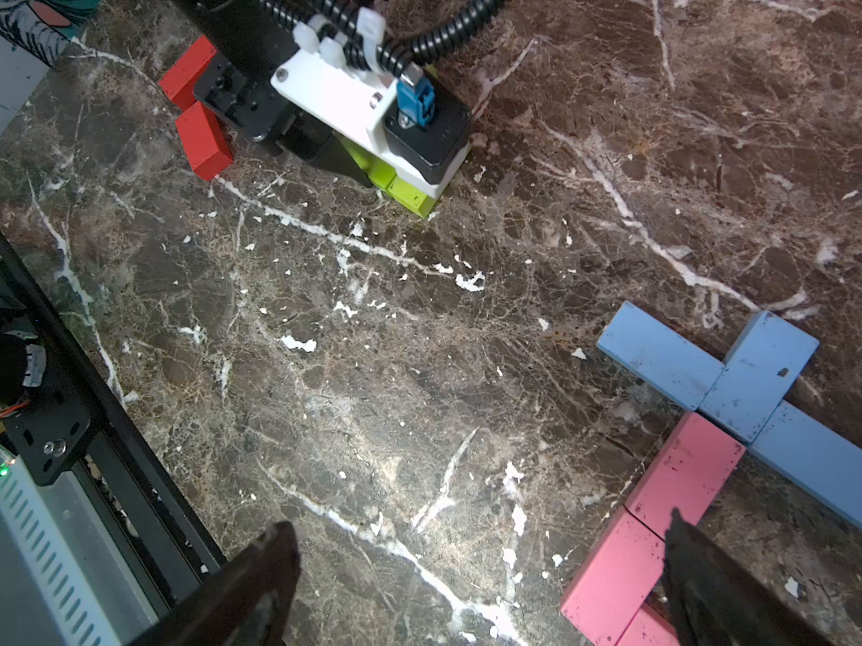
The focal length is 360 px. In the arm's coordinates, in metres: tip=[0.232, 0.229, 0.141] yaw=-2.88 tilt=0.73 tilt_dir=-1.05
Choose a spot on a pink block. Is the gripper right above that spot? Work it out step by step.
Pink block: at (620, 570)
Where the gripper would land: (526, 475)
Offset right in the picture ≈ 0.048 m
Offset up in the picture ≈ -0.041 m
Picture right, in the arm's axes = (cos(yaw), sin(yaw)) = (cos(-2.88), sin(-2.88)) = (-0.966, -0.259)
Picture up, in the arm's axes = (-sin(yaw), cos(yaw)) = (0.259, -0.966)
Move = offset right * picture right + offset up * picture up = 0.048 * (-0.966, -0.259) + (-0.041) * (0.259, -0.966) = (-0.057, 0.027) m
Target = tip + move = (0.232, 0.229) + (-0.057, 0.027) = (0.175, 0.256) m
Length of the move = sqrt((-0.057)^2 + 0.027^2) = 0.063 m
Lined up (within 0.02 m)? 0.063 >= 0.02, so no
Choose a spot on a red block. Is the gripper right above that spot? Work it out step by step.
Red block: at (208, 151)
Where the gripper would land: (526, 475)
Offset right in the picture ≈ -0.262 m
Offset up in the picture ≈ 0.237 m
Picture right, in the arm's axes = (cos(yaw), sin(yaw)) = (cos(-2.88), sin(-2.88)) = (-0.966, -0.259)
Picture up, in the arm's axes = (-sin(yaw), cos(yaw)) = (0.259, -0.966)
Move = offset right * picture right + offset up * picture up = -0.262 * (-0.966, -0.259) + 0.237 * (0.259, -0.966) = (0.314, -0.161) m
Target = tip + move = (0.232, 0.229) + (0.314, -0.161) = (0.546, 0.068) m
Length of the move = sqrt(0.314^2 + (-0.161)^2) = 0.353 m
Lined up (within 0.02 m)? 0.353 >= 0.02, so no
